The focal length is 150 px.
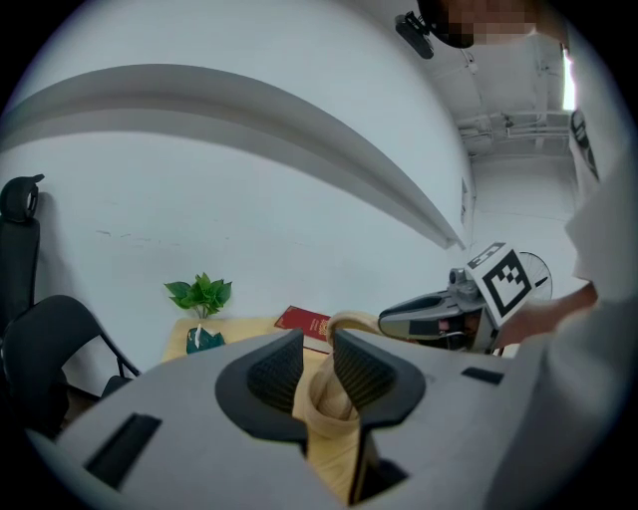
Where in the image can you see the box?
(335,397)

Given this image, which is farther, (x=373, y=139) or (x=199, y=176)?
(x=373, y=139)

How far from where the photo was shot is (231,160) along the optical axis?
416mm

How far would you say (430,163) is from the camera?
77.9 centimetres

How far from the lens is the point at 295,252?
1.942ft

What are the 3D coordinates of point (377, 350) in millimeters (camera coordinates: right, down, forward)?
(28, 47, 63)

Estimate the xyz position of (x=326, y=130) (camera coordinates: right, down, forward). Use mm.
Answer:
(29, -467, 473)

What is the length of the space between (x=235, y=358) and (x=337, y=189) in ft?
2.243

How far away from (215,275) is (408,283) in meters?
1.295

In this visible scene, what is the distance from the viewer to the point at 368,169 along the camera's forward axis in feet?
2.284

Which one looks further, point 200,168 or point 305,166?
point 305,166

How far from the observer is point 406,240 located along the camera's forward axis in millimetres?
1003

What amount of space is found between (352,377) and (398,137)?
0.894m

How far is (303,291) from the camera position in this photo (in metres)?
0.639

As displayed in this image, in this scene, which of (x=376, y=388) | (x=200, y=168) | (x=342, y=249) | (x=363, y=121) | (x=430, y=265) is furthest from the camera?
(x=430, y=265)

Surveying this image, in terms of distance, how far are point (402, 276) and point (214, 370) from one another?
3.985 ft

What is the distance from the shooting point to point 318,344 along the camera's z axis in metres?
0.433

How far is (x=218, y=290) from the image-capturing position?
44.6 centimetres
